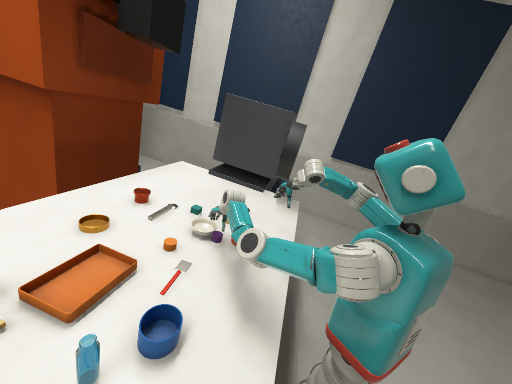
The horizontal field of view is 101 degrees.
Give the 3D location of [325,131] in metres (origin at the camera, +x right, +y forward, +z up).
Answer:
(1.004, 3.065, 0.874)

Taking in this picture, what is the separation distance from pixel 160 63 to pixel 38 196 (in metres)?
1.13

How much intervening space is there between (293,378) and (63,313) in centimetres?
124.6

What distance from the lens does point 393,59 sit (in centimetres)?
262.0

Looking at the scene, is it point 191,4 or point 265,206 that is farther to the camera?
point 191,4

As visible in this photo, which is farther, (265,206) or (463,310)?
(463,310)

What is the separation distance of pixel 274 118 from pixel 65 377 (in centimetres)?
133.0

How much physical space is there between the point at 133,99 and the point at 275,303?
146.3cm

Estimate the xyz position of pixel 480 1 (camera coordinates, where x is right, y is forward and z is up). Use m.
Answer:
(2.432, 2.300, 2.064)

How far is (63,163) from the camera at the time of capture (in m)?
1.17

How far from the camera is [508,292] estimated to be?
279.7cm

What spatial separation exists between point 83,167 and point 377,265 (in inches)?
62.00

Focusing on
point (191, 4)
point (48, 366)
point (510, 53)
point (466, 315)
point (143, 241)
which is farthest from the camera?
point (191, 4)

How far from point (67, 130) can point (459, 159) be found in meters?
4.02

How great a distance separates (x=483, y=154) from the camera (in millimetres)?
2703

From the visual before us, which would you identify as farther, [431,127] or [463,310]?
[431,127]

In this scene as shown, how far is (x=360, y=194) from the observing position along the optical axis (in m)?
0.68

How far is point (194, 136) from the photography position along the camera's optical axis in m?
3.50

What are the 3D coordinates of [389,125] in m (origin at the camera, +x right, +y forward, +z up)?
(1.780, 2.830, 0.887)

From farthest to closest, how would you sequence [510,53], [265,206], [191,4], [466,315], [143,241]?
[191,4] > [510,53] > [466,315] > [265,206] > [143,241]

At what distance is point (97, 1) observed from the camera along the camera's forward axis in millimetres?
994

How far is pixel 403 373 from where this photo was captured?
1.37 m

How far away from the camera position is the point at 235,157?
1.48 m
